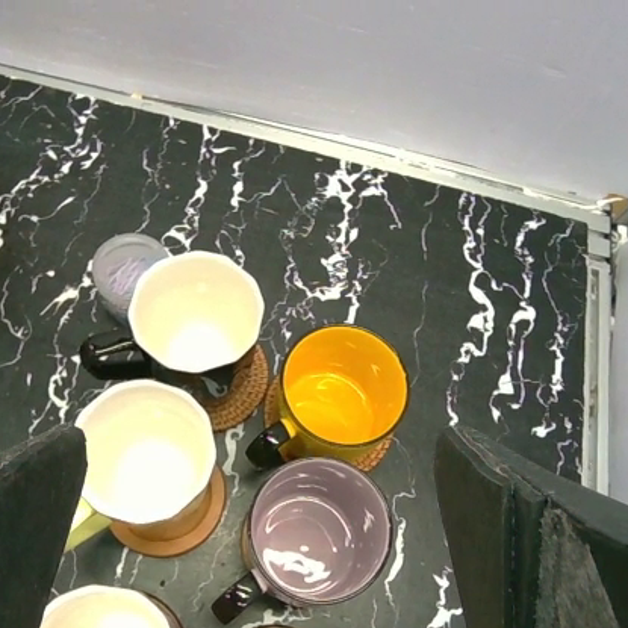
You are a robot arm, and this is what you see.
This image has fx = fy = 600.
Q: do i go right to grab the coaster at pixel (x=158, y=548)?
A: no
Q: which way to nudge the arm for the yellow cup at pixel (x=342, y=385), left or right
A: right
Q: Estimate how much forward motion is left before the fingertips draw even with the yellow cup at pixel (x=342, y=385).
A: 211mm
Q: How far in front of the end effector tip, along its axis, is the coaster at pixel (x=158, y=548)?
A: 92mm
